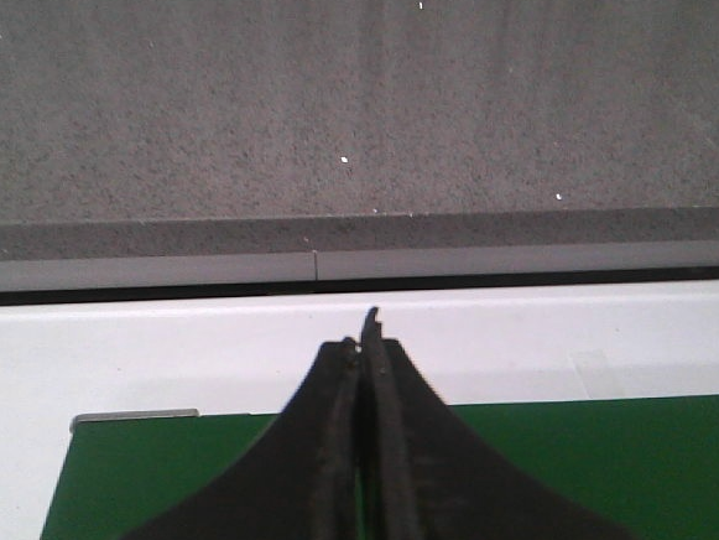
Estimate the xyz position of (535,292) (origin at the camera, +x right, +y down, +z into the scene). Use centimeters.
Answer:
(16.3, 2.1, 56.6)

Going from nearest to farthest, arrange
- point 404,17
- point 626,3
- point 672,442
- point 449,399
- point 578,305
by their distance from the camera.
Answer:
1. point 672,442
2. point 449,399
3. point 578,305
4. point 404,17
5. point 626,3

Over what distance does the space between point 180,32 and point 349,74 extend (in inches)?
8.89

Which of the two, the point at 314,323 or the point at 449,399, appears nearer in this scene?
the point at 449,399

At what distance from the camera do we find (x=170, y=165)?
53.3 centimetres

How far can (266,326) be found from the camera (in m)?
0.53

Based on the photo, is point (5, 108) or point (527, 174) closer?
point (527, 174)

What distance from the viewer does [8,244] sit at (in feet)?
1.60

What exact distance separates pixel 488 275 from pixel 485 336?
0.07 m

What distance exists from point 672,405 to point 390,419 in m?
0.38

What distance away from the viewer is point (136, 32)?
2.359 feet

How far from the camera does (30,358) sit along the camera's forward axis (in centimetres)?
50.2

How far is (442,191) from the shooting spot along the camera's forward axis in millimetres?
515

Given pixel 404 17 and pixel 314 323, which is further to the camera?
pixel 404 17

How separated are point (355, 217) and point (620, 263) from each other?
0.26 m

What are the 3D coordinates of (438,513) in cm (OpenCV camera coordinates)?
(0.8, 2.4, 6.3)

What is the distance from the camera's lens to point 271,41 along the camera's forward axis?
0.71 m

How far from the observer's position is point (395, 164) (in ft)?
1.78

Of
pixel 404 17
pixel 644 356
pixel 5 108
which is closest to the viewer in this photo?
pixel 644 356

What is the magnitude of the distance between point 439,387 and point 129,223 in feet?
0.92

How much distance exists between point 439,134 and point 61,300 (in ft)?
1.25

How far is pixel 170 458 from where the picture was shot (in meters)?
0.37

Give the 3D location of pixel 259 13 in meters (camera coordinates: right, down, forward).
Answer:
(-0.129, -0.330, 0.769)
